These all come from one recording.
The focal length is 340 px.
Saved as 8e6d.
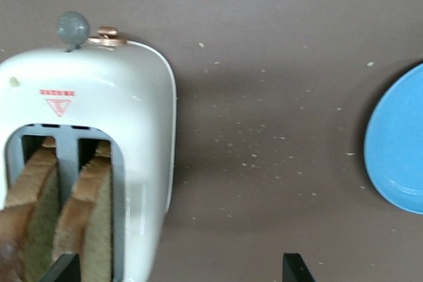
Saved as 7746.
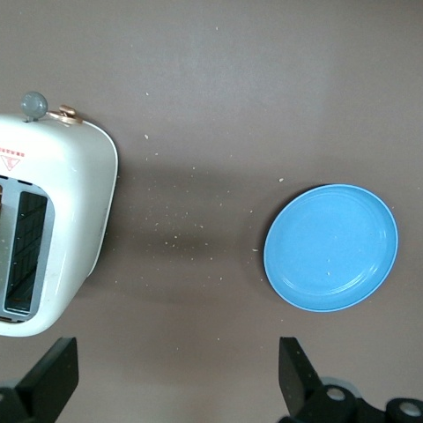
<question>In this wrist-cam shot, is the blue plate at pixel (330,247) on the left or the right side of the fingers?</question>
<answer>right</answer>
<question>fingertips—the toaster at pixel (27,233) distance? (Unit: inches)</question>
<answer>10.5</answer>
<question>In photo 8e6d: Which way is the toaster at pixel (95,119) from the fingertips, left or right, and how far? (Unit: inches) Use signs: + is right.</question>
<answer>-2.6</answer>
